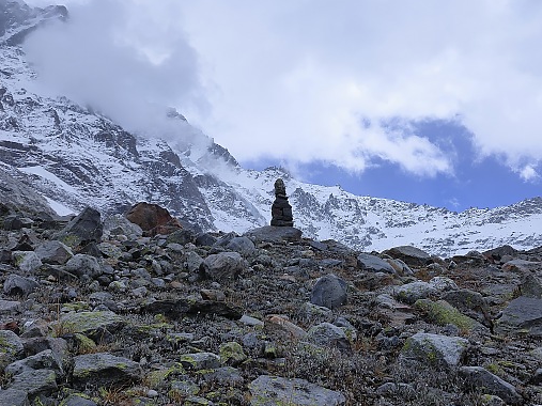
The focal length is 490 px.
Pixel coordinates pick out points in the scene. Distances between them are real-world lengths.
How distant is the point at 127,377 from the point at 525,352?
20.6 ft

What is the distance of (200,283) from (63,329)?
5.19m

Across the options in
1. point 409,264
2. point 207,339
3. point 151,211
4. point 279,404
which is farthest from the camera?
point 151,211

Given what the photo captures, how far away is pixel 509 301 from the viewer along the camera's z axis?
11.4 meters

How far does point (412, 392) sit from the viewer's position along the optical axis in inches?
257

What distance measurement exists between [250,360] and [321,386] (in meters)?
1.20

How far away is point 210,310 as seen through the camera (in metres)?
9.64

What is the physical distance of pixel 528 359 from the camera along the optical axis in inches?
301

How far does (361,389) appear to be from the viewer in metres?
6.72

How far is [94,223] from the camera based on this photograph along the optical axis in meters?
17.8

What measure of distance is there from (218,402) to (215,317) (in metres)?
3.54

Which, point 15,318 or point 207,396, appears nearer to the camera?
point 207,396

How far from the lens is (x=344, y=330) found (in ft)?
29.4

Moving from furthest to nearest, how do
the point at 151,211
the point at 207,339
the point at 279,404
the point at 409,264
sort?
the point at 151,211 → the point at 409,264 → the point at 207,339 → the point at 279,404

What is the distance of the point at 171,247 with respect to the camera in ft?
55.4

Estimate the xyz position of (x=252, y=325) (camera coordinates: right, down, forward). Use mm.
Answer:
(-308, 2215, 9098)

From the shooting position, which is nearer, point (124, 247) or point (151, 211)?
point (124, 247)

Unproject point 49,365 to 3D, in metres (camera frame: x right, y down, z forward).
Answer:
(-2.72, 2.00, 6.38)

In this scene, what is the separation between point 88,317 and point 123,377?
7.27 ft

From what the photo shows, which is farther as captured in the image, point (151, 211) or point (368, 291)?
point (151, 211)

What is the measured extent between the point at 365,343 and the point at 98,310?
4792 mm

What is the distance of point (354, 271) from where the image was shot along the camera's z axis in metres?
15.6

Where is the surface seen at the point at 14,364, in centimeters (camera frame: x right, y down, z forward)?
(-305, 192, 621)
